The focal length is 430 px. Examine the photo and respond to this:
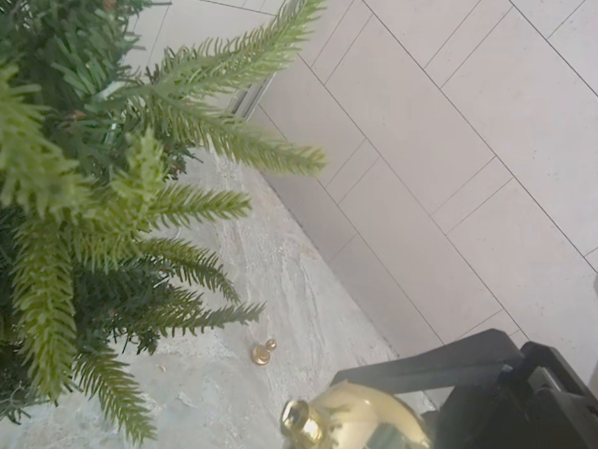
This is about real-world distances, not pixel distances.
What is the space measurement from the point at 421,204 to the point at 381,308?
198mm

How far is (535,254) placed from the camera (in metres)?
0.590

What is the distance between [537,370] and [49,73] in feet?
0.734

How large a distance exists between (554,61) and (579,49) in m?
0.028

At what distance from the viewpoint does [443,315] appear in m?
0.692

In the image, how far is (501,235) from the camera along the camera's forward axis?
2.004 feet

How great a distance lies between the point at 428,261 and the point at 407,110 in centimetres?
22.8

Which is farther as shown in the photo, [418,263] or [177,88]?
[418,263]

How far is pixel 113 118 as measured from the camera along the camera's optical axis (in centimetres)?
17.0

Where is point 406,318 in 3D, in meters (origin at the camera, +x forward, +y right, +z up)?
(0.731, 0.190, -0.156)

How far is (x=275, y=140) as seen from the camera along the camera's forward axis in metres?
0.168

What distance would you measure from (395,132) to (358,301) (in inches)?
11.59

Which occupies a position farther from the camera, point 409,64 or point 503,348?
point 409,64

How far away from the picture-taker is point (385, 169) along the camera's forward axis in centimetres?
69.0

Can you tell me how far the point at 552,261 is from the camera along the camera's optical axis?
0.578 m

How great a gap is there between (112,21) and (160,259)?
0.421 ft

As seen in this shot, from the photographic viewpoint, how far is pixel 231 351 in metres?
0.527

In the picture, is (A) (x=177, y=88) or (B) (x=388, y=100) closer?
(A) (x=177, y=88)

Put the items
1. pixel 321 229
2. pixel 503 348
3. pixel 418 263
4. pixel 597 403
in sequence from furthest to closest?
pixel 321 229, pixel 418 263, pixel 503 348, pixel 597 403

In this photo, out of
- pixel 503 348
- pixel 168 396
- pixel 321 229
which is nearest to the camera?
pixel 503 348

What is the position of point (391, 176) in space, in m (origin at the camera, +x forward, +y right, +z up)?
(0.687, 0.153, 0.071)

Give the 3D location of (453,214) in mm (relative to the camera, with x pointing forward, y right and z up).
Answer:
(644, 240, 13)

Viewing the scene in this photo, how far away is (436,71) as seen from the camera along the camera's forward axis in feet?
1.996
